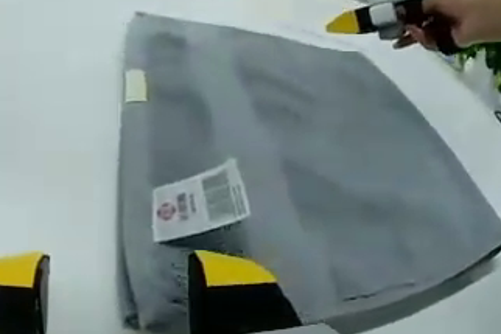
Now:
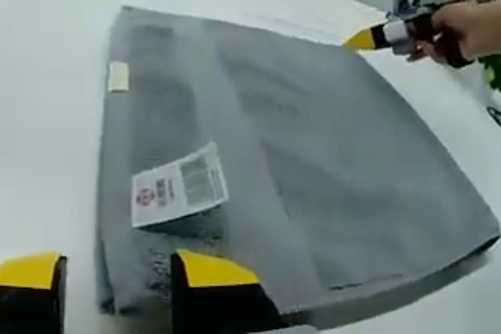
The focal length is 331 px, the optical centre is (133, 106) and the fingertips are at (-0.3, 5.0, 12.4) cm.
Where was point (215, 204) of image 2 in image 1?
[237, 219]
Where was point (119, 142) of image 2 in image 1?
[137, 154]
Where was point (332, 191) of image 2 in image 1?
[346, 202]
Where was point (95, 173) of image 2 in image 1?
[114, 186]
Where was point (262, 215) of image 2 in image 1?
[280, 227]
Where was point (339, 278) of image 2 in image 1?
[354, 289]
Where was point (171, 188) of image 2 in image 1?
[193, 203]
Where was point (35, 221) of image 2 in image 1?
[51, 232]
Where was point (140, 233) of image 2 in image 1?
[162, 248]
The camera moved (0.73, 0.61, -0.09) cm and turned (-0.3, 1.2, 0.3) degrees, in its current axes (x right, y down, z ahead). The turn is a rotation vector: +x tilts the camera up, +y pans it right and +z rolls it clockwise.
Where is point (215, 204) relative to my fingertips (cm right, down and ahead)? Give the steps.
In image 1: (237, 219)
Lens distortion: too large to triangulate
Depth by eye ≈ 14.2 cm
Right of the camera ≈ 3.7 cm
Down from the camera ≈ 4.4 cm
Offset = (right, down, depth) - fingertips = (3.7, 4.4, 14.2) - (-0.3, 5.0, 12.4) = (4.0, -0.6, 1.8) cm
Would the fingertips close on that exact spot? no
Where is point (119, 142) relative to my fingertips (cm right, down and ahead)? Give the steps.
In image 1: (137, 154)
Lens distortion: too large to triangulate
Depth by eye ≈ 20.3 cm
Right of the camera = (x - centre x) × depth / focal length = (119 - 133) × 20.3 / 331 = -0.9 cm
Down from the camera = (y - centre y) × depth / focal length = (142 - 106) × 20.3 / 331 = 2.2 cm
Offset = (right, down, depth) - fingertips = (-0.9, 2.2, 20.3) - (-0.3, 5.0, 12.4) = (-0.6, -2.8, 7.9) cm
Would the fingertips close on that exact spot? no
